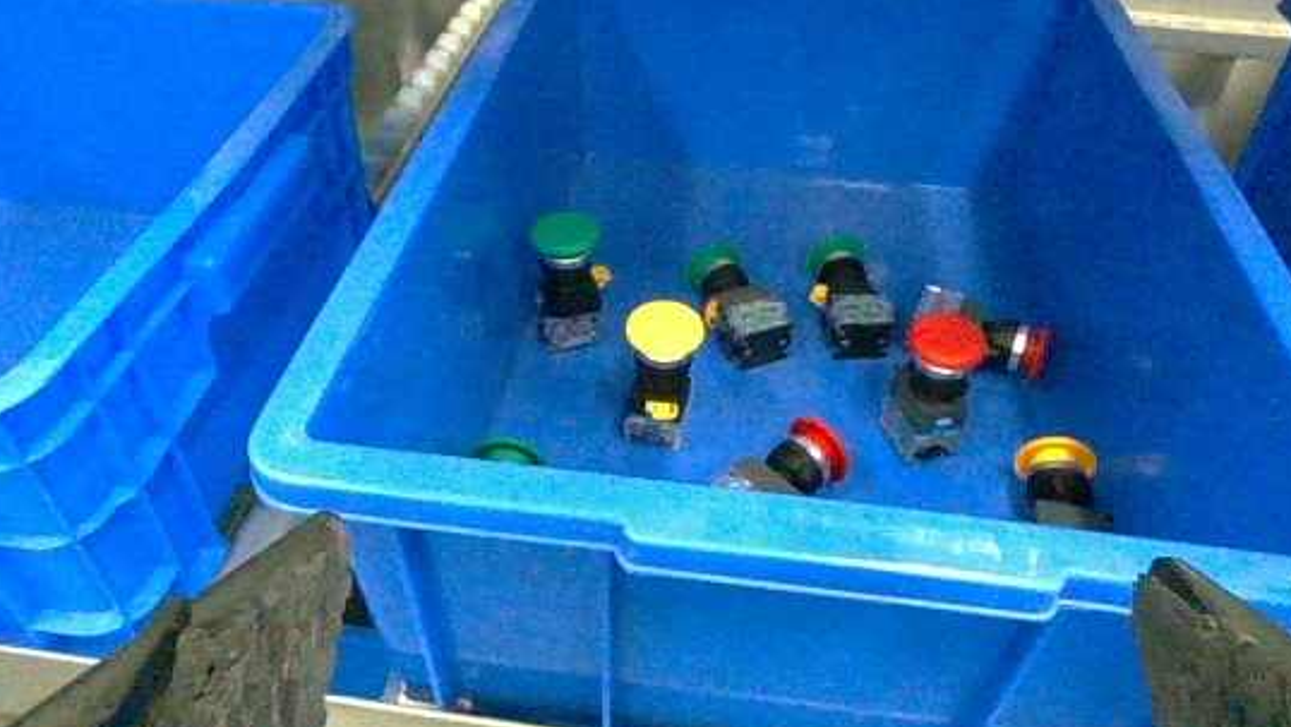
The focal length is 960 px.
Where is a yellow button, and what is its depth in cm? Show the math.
Location: (665, 329)
Edges: (627, 332), (704, 332)
Size in pixels = 704 - 627 = 77 px
Real size ~ 4.0 cm
Depth = focal length * real size / size in pixels = 960 * 4.0 / 77 = 49.9 cm
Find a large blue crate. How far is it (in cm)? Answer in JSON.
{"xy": [970, 113], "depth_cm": 66.4}
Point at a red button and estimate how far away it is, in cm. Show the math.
Location: (949, 341)
Edges: (908, 341), (985, 341)
Size in pixels = 985 - 908 = 77 px
Real size ~ 3.9 cm
Depth = focal length * real size / size in pixels = 960 * 3.9 / 77 = 48.6 cm
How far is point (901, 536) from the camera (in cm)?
26.5
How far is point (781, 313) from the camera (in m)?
0.560
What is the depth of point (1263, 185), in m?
0.606
